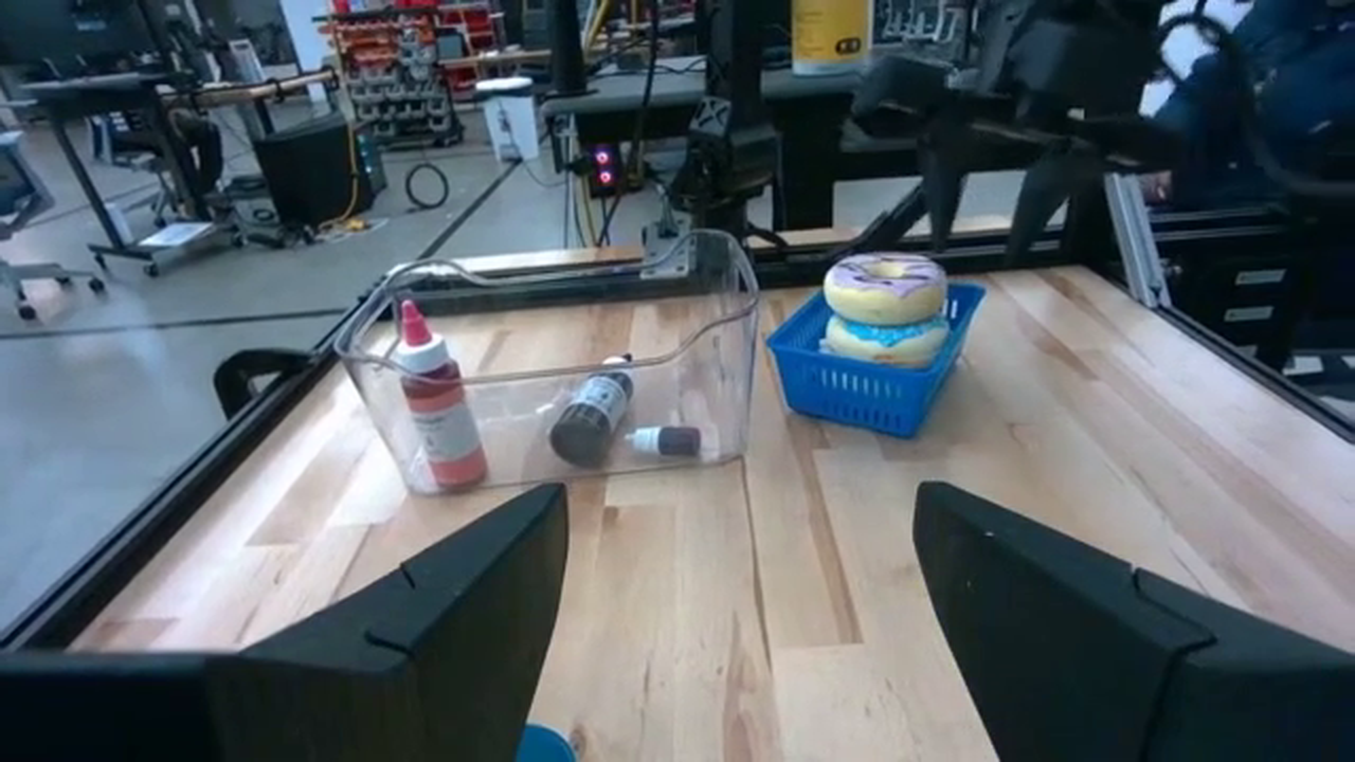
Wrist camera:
If a robot asked for the item further left, in the camera's view, chose wrongly, which did it take, the frosted donut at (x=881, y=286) or the red bottle at (x=435, y=390)?
the frosted donut
If a caption for this image read 'the red bottle at (x=435, y=390) is on the left, the frosted donut is on the right', would the caption contain an error?
no
